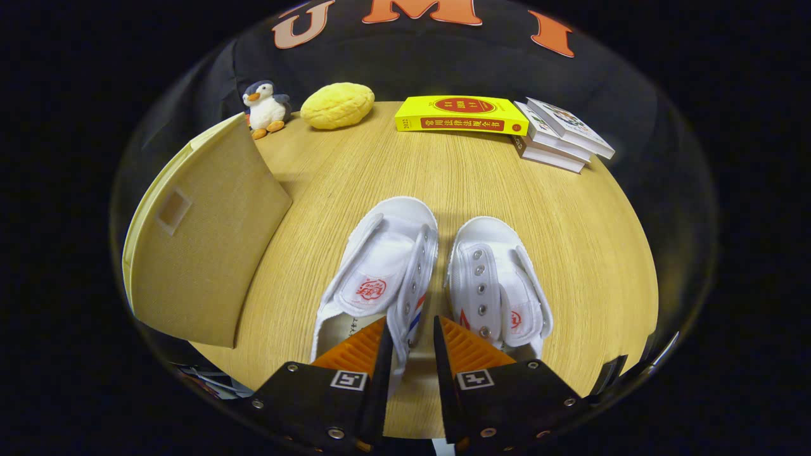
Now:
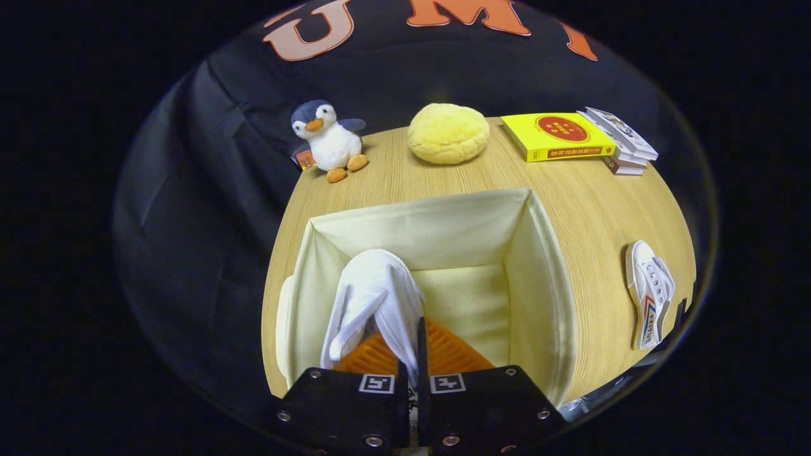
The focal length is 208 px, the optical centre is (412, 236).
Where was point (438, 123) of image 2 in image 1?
[317, 94]
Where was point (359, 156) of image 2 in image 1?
[278, 121]
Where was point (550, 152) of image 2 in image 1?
[423, 121]
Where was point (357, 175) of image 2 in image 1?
[272, 135]
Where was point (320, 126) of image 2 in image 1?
[257, 98]
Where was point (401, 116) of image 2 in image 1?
hidden
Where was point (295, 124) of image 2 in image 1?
[244, 95]
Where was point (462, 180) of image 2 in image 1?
[324, 141]
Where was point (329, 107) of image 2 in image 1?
[268, 86]
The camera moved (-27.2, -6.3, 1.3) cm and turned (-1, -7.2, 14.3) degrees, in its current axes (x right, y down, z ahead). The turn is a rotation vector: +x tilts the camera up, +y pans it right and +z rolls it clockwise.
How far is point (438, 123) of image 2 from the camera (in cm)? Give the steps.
Same point in image 1: (317, 94)
Lens distortion: too large to triangulate
Depth by eye ≈ 30.6 cm
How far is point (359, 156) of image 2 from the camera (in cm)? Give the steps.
Same point in image 1: (278, 121)
Lens distortion: too large to triangulate
Depth by eye ≈ 41.0 cm
